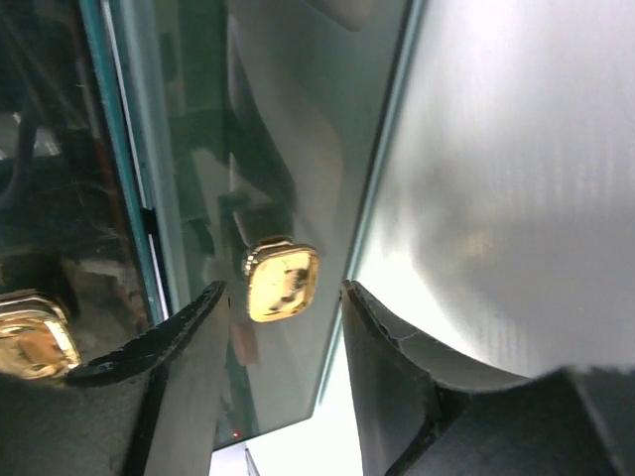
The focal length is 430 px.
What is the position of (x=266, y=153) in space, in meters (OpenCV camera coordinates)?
(-0.016, -0.026, 0.131)

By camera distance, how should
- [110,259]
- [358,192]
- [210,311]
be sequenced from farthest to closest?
1. [358,192]
2. [110,259]
3. [210,311]

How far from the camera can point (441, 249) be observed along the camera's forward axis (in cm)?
13.7

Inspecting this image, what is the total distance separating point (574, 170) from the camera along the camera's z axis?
0.305 feet

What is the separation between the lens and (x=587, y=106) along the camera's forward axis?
0.09 m

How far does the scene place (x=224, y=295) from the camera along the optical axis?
0.437ft

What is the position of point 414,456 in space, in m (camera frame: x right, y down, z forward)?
(0.015, 0.034, 0.067)

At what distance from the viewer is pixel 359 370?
11.4 cm

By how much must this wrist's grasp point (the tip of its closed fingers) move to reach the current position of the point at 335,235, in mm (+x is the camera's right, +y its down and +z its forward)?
(19, -18, 20)

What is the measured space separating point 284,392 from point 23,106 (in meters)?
0.19

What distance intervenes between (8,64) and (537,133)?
11.8 cm

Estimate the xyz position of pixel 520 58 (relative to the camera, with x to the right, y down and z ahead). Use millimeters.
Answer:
(46, -41, 100)

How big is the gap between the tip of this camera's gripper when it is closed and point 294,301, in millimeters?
16

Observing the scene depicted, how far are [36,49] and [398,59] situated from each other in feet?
0.31

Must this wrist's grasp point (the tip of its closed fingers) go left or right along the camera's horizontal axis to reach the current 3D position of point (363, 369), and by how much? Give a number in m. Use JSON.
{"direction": "right", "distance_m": 0.023}

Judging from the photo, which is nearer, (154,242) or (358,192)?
(154,242)

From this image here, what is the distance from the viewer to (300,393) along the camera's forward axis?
0.828ft

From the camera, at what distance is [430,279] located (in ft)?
0.48

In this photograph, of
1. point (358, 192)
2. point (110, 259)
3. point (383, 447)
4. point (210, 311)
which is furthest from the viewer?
point (358, 192)

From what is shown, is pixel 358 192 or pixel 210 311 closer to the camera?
pixel 210 311

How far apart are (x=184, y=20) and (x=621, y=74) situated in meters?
0.09

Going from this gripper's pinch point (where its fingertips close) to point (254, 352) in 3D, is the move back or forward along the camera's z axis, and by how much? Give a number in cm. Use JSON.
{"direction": "forward", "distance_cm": 5.0}

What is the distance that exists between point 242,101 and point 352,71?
3.4cm

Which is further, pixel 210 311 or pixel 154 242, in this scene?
pixel 154 242

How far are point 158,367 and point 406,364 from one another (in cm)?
4.4

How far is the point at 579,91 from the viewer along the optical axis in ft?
0.29

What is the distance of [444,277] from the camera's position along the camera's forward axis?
138mm
